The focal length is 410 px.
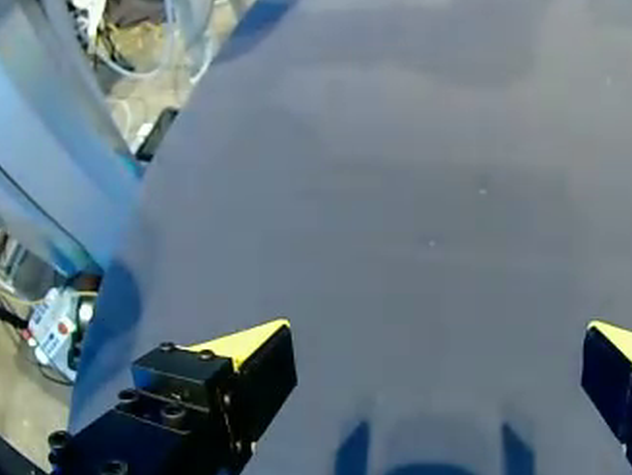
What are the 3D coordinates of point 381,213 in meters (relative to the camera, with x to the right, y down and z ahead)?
(0.053, -0.019, 0.324)

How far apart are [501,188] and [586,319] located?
129 mm

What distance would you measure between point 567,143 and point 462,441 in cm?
26.8

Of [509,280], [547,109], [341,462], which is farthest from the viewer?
[547,109]

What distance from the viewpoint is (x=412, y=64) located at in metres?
0.401

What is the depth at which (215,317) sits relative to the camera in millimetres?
321

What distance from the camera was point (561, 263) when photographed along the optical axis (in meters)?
0.261

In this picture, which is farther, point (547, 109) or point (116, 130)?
point (116, 130)

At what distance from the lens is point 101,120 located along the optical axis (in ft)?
2.213

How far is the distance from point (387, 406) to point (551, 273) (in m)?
0.153

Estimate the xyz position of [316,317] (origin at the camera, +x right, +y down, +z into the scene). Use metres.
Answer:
(-0.002, 0.059, 0.299)

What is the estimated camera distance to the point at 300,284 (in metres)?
0.314

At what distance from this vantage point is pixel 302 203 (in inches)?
13.75

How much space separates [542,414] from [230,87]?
450 mm

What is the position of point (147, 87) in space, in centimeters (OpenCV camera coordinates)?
(-93.0, -72.0, 191.7)

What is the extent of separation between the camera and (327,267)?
0.315 meters

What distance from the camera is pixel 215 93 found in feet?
1.512

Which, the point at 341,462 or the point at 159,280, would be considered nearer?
the point at 341,462

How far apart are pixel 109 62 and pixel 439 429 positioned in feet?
8.548

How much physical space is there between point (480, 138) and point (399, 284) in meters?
0.156

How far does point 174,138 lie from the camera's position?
0.439 m

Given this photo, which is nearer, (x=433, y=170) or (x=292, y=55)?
(x=433, y=170)

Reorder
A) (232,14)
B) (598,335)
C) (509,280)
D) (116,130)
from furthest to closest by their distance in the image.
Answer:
(232,14), (116,130), (509,280), (598,335)
